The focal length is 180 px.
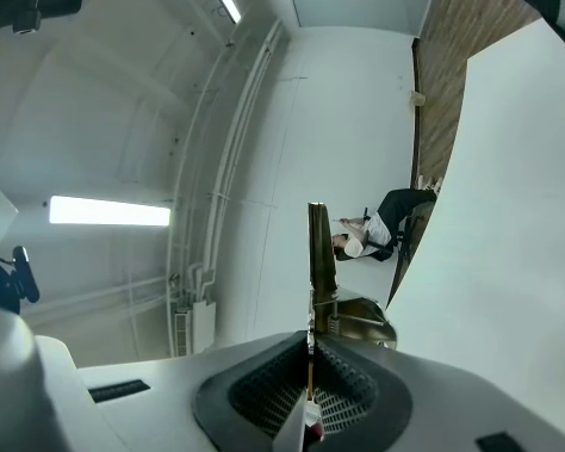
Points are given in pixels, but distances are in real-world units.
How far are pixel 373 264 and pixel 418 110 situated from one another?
259.7 cm

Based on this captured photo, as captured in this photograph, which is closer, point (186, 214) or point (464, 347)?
point (464, 347)

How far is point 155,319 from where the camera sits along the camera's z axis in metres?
2.345

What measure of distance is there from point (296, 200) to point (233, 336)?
2.566m

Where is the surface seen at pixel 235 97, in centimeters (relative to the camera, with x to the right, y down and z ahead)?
(-90.1, -230.9, 291.0)

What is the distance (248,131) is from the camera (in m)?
3.040

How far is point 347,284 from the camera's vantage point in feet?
7.633

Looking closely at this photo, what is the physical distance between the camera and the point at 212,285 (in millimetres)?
3018

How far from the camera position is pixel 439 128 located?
1.580 metres

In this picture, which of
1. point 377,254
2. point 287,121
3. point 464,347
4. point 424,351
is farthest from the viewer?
point 287,121

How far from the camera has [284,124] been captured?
111.26 inches

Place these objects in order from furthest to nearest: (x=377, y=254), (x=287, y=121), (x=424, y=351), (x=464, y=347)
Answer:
(x=287, y=121), (x=377, y=254), (x=424, y=351), (x=464, y=347)

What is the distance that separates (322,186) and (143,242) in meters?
2.677

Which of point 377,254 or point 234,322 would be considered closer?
point 377,254

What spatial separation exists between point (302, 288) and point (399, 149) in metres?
2.537

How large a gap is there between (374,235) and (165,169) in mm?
3130

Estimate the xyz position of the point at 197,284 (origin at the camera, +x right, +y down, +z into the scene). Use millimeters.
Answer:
(-1249, 821, 2458)

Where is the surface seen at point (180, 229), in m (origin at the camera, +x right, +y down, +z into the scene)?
(-1.536, 0.038, 2.595)

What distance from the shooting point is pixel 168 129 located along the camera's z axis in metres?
2.492

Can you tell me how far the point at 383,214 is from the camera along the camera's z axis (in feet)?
5.980

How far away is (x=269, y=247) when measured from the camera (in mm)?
2734

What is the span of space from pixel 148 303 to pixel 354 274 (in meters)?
2.866
